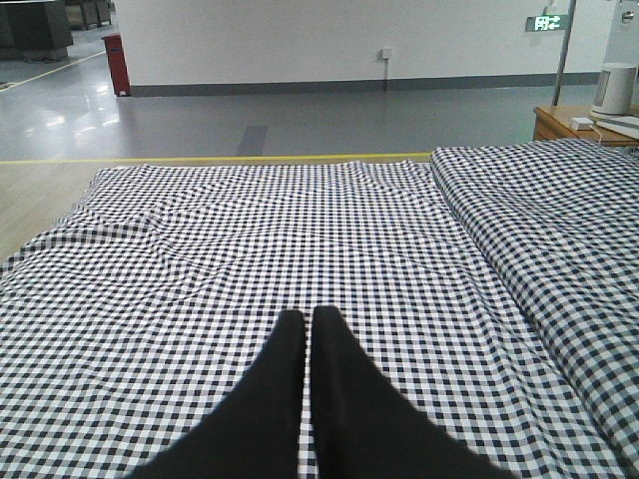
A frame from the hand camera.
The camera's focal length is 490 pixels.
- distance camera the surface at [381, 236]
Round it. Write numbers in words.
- one hundred nine centimetres
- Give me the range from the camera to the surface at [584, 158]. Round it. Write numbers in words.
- one hundred twenty-four centimetres
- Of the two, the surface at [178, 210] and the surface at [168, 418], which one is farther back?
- the surface at [178, 210]
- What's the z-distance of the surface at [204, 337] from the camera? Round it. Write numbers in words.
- eighty centimetres
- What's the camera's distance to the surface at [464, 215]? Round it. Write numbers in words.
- one hundred eleven centimetres
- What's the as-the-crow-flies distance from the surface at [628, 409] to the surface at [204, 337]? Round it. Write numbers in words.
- fifty-nine centimetres
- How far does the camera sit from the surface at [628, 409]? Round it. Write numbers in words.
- fifty-eight centimetres
